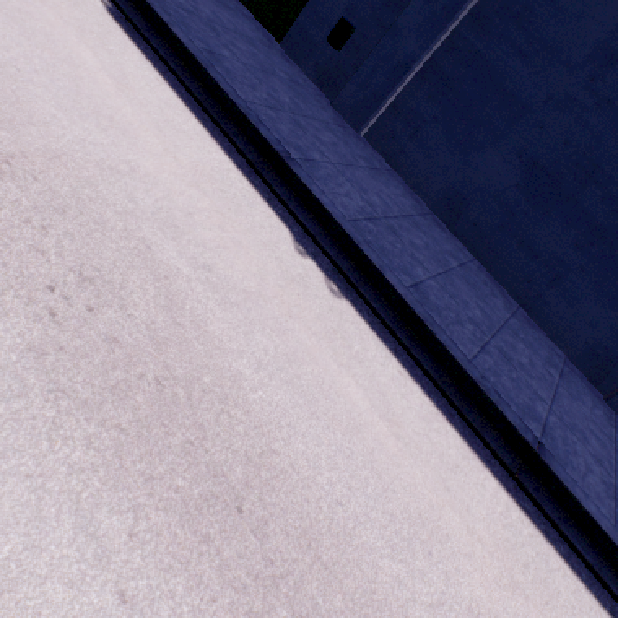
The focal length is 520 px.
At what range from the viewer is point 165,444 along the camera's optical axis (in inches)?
130

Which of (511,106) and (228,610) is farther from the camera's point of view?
(511,106)

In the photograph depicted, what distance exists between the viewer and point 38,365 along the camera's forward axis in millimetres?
3089

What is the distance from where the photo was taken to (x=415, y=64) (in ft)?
33.5

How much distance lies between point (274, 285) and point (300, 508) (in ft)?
7.90

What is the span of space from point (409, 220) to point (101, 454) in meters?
7.33

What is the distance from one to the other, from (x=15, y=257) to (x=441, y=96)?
9053 millimetres

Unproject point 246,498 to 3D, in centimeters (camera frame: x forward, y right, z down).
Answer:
(346, -42, 125)

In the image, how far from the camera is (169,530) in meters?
2.97

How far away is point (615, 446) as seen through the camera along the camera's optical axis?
836 cm

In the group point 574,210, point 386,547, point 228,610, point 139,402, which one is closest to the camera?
point 228,610

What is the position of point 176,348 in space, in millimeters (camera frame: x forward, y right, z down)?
(3922, -1011, 298)

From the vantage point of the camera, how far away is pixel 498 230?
10215mm

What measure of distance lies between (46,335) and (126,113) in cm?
349

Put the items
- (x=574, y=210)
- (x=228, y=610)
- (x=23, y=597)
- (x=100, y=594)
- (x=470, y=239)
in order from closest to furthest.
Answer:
1. (x=23, y=597)
2. (x=100, y=594)
3. (x=228, y=610)
4. (x=574, y=210)
5. (x=470, y=239)

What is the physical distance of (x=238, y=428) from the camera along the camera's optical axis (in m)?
3.81

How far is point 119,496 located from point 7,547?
61cm

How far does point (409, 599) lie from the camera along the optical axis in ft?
12.5

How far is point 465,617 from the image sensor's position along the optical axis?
409cm

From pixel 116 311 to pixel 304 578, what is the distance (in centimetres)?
223

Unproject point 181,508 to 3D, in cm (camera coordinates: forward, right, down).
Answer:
(310, -77, 119)

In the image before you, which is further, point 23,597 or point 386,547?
point 386,547
